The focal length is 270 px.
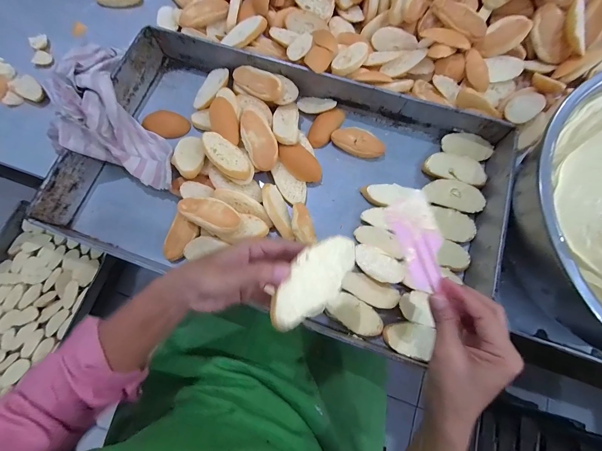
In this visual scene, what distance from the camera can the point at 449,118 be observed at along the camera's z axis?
416 millimetres

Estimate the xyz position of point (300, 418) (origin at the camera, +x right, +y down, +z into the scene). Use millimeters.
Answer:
(0, 247, 346)

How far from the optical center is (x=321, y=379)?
41.2 cm

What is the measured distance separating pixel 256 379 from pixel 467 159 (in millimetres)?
448

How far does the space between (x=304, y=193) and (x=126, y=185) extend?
296mm

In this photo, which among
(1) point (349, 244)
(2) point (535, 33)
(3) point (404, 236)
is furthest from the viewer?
(2) point (535, 33)

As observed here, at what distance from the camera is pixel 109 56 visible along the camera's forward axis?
468 millimetres

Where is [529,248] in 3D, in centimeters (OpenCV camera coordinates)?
(29.4, 3.0, 34.9)

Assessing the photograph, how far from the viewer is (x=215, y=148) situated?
1.290 ft

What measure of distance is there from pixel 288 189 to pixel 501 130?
33.3 cm

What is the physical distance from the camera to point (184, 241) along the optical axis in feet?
1.326

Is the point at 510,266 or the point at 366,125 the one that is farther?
the point at 366,125

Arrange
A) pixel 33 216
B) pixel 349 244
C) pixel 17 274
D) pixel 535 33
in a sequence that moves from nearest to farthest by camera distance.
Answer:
pixel 349 244, pixel 33 216, pixel 535 33, pixel 17 274

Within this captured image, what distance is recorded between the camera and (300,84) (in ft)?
1.459

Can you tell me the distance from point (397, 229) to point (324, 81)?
1.037ft

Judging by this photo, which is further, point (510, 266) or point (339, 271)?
point (510, 266)

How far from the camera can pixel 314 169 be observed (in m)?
0.436

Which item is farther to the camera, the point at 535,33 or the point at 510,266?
the point at 535,33

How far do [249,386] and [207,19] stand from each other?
626 mm

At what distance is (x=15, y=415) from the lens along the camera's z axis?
0.772 feet

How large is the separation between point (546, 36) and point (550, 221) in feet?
1.294

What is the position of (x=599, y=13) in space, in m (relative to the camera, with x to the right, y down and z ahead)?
(0.485, -0.344, 0.439)

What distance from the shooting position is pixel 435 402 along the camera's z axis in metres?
0.244
